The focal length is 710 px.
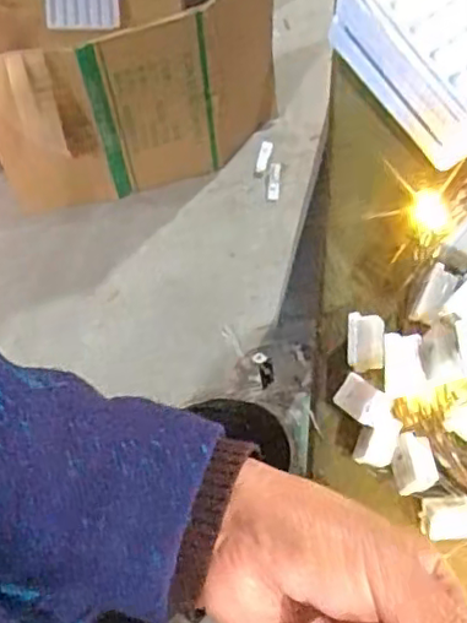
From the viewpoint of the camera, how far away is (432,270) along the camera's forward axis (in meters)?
0.34

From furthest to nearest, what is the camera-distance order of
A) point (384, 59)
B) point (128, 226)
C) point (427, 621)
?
1. point (128, 226)
2. point (384, 59)
3. point (427, 621)

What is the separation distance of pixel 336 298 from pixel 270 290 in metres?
0.72

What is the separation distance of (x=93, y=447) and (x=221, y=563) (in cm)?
6.4

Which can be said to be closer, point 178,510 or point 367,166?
point 178,510

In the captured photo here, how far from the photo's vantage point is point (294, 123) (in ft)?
3.94

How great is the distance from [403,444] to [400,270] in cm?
9.2

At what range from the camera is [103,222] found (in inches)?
45.28

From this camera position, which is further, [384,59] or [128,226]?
[128,226]

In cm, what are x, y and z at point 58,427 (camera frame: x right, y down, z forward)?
(-6.6, 4.4, 26.7)

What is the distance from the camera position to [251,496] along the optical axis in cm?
25.3

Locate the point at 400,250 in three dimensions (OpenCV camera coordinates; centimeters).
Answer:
(8.6, -2.9, 37.3)

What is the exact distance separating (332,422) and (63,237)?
880 mm

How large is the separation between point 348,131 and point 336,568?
0.841 ft

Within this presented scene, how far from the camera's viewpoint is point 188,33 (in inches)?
36.91

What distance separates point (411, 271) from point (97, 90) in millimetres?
713

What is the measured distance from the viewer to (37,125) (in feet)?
3.28

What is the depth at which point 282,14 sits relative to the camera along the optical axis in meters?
1.30

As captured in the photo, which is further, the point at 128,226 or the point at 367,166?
the point at 128,226

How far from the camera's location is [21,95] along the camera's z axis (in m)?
0.96

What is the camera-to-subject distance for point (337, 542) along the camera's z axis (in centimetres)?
23.5

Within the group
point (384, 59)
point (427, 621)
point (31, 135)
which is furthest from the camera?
point (31, 135)

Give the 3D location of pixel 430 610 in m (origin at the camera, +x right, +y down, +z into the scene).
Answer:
(0.066, 0.099, 0.222)
